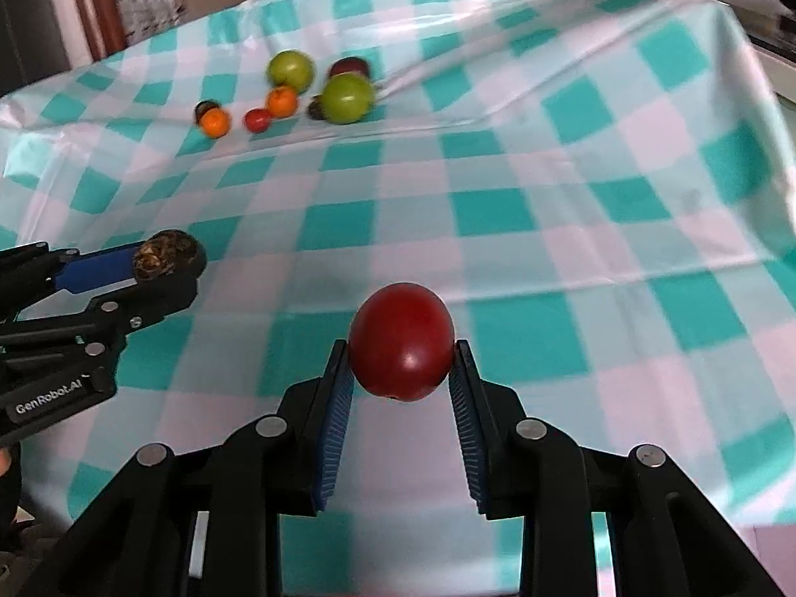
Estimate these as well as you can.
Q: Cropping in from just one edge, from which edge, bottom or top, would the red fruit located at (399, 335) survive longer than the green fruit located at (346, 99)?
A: top
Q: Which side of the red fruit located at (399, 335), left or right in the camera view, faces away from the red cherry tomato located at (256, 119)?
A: right
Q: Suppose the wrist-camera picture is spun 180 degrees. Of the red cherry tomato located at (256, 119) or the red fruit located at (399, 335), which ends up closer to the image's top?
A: the red fruit
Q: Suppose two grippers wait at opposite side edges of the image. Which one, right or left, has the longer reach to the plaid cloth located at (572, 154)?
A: left
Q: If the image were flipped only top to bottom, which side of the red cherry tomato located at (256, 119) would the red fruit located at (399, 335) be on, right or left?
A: right
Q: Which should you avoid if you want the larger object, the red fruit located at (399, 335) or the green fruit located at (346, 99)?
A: the red fruit
